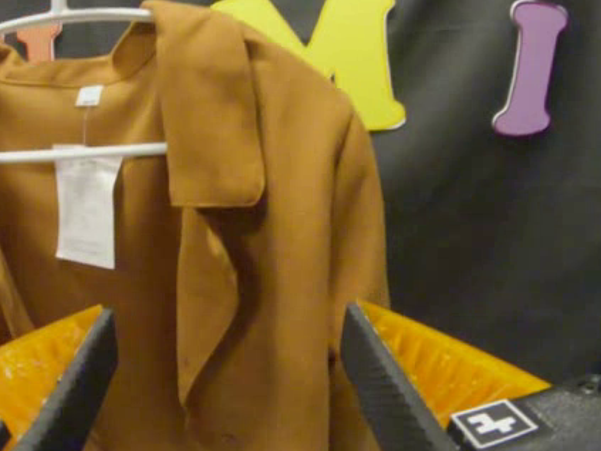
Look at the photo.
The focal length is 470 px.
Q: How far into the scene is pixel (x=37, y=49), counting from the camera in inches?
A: 30.6 in or so.
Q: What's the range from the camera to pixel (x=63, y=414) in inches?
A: 3.5 in or so.
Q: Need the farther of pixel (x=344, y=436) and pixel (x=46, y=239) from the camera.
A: Looks like pixel (x=344, y=436).
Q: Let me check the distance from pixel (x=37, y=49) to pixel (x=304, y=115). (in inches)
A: Estimated: 32.3 in.
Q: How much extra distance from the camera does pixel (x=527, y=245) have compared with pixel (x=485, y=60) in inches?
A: Around 6.9 in deeper.
